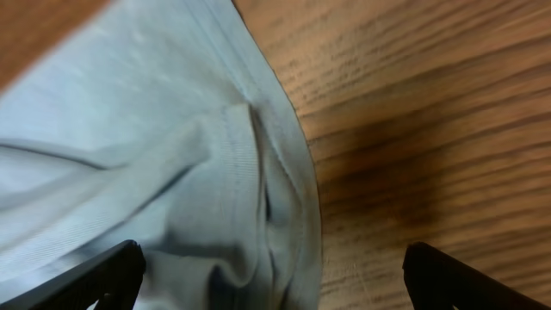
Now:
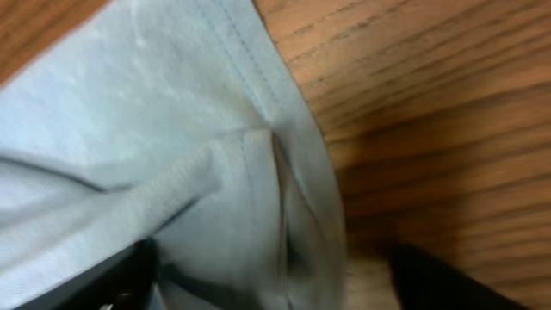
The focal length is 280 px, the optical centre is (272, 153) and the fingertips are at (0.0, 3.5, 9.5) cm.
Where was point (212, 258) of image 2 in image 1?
[203, 216]
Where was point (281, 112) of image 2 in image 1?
[258, 92]
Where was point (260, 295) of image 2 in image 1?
[244, 246]
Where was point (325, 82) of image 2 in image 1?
[295, 65]
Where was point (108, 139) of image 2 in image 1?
[109, 124]
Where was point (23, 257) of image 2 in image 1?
[39, 229]
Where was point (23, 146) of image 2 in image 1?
[32, 136]
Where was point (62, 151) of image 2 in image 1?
[67, 138]
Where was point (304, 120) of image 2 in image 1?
[278, 98]
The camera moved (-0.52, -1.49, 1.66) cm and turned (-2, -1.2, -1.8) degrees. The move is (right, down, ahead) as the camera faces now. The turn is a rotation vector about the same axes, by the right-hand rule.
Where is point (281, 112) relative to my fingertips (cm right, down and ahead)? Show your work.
Match in image 1: (258, 92)
Lens distortion: small
Corrected for the turn = (258, 92) rotated by (2, 1.2, 1.8) degrees = (266, 81)
Parallax in y = 81 − 112 = -31 px
Pixels from centre = 81 − 153 = -72 px
Depth = (focal length × move down − pixels from centre × move ahead) ÷ parallax = (280 × (-1.49) − (-72) × 1.66) ÷ (-31) = (-417.2 − (-119.52)) ÷ (-31) = -297.68 ÷ (-31) = 9.6 cm
Right of the camera = (x − centre x) × depth ÷ focal length = (281 − 272) × 9.6 ÷ 280 = 0.3 cm
Down from the camera = (y − centre y) × depth ÷ focal length = (112 − 153) × 9.6 ÷ 280 = -1.4 cm
Offset = (right, down, depth) − fingertips = (0.3, -1.4, 9.6) − (0.0, 3.5, 9.5) = (0.3, -4.9, 0.1) cm
Would the fingertips close on that exact spot? no
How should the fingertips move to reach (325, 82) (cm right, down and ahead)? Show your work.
Match in image 1: (295, 65)
Lens distortion: small
Corrected for the turn = (295, 65) rotated by (2, 1.2, 1.8) degrees = (304, 55)
Parallax in y = 55 − 82 = -27 px
Pixels from centre = 55 − 153 = -98 px
Depth = (focal length × move down − pixels from centre × move ahead) ÷ parallax = (280 × (-1.49) − (-98) × 1.66) ÷ (-27) = (-417.2 − (-162.68)) ÷ (-27) = -254.52 ÷ (-27) = 9.4 cm
Right of the camera = (x − centre x) × depth ÷ focal length = (325 − 272) × 9.4 ÷ 280 = 1.8 cm
Down from the camera = (y − centre y) × depth ÷ focal length = (82 − 153) × 9.4 ÷ 280 = -2.4 cm
Offset = (right, down, depth) − fingertips = (1.8, -2.4, 9.4) − (0.0, 3.5, 9.5) = (1.8, -5.9, -0.1) cm
Would the fingertips close on that exact spot? no
